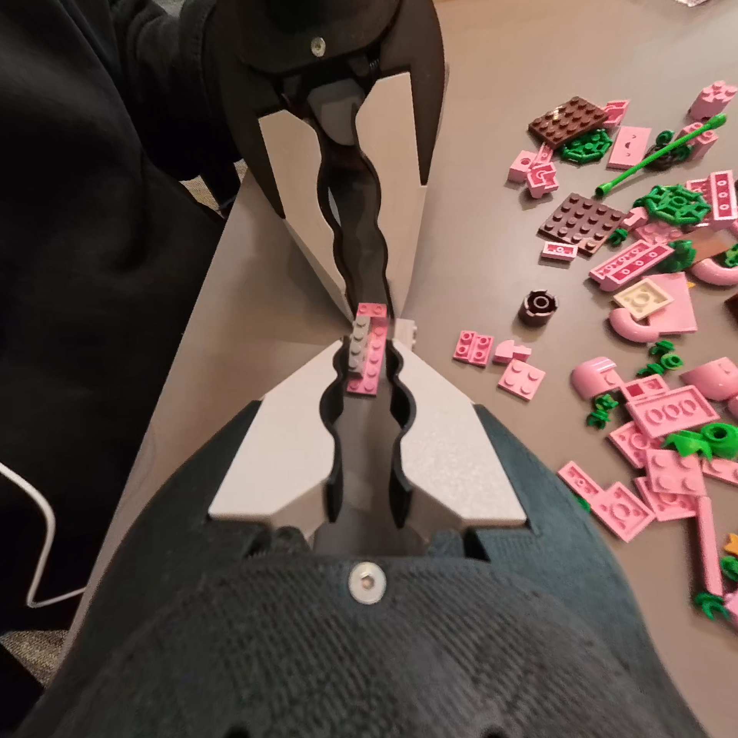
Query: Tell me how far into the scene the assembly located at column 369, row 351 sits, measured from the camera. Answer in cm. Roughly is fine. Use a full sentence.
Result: The depth of the assembly located at column 369, row 351 is 17 cm.
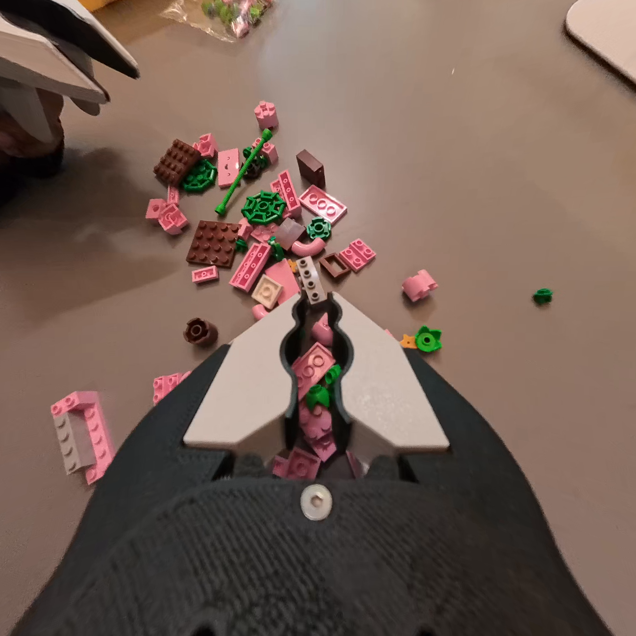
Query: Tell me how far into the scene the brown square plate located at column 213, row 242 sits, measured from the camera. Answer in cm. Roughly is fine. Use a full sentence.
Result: The depth of the brown square plate located at column 213, row 242 is 18 cm.
